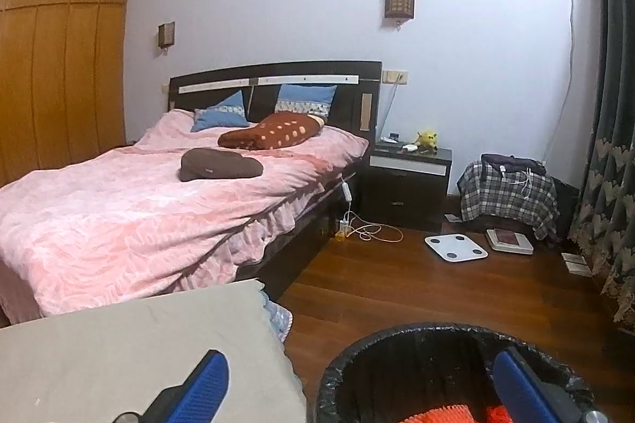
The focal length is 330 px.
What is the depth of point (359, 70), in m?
1.98
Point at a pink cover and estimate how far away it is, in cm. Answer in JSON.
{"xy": [145, 222], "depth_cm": 72.4}
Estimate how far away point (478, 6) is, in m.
1.61
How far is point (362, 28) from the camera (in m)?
1.87
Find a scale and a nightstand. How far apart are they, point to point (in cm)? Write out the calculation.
Scale: at (454, 248), depth: about 180.8 cm
Nightstand: at (406, 184), depth: about 189.6 cm
Difference across the image: about 45.9 cm
Depth difference = 189.6 - 180.8 = 8.8 cm
Distance = sqrt(difference across the image^2 + depth difference^2) = sqrt(45.9^2 + 8.8^2) = 46.7 cm
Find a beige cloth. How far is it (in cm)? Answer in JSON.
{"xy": [118, 373], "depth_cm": 33.5}
